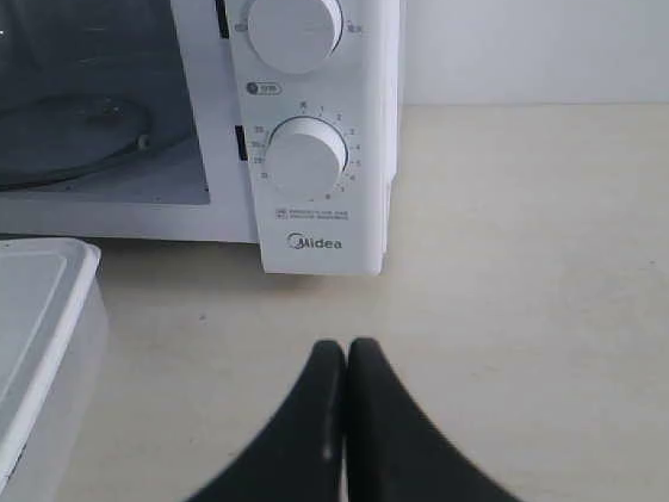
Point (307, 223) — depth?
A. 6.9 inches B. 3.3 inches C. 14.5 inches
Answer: C
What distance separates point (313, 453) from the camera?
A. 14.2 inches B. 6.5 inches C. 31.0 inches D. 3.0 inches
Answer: D
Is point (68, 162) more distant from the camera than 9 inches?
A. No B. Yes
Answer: B
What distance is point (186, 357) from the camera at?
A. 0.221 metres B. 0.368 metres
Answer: B
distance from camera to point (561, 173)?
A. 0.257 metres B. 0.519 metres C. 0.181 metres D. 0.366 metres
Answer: B
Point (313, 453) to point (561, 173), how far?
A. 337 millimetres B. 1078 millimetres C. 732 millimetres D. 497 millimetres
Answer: D
